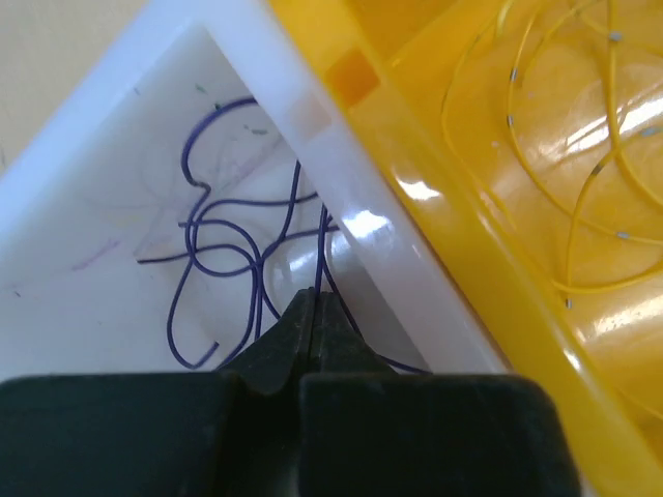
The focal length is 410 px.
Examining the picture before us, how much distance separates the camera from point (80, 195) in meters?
0.098

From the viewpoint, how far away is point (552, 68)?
11.7 cm

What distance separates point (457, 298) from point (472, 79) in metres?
0.085

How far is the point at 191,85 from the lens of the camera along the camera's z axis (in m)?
0.084

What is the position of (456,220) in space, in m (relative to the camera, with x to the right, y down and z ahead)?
(0.019, -0.005, 0.064)

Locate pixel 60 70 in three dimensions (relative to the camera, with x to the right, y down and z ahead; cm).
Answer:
(-11.8, -7.9, 17.2)

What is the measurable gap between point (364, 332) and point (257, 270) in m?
0.047

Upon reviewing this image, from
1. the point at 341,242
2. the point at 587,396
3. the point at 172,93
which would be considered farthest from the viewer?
the point at 341,242

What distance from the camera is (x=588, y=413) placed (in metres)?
0.062

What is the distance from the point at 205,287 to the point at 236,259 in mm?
19

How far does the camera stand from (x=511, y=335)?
6.5 cm

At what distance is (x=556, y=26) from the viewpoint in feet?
0.374

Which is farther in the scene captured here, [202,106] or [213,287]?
[213,287]

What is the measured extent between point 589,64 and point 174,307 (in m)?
0.167

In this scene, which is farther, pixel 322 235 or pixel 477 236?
pixel 322 235

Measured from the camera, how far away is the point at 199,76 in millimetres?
82

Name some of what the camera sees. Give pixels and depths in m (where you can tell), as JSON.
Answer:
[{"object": "purple wire", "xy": [320, 256]}, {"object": "white plastic bin", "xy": [105, 135], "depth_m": 0.084}]

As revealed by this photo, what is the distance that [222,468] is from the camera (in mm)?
36
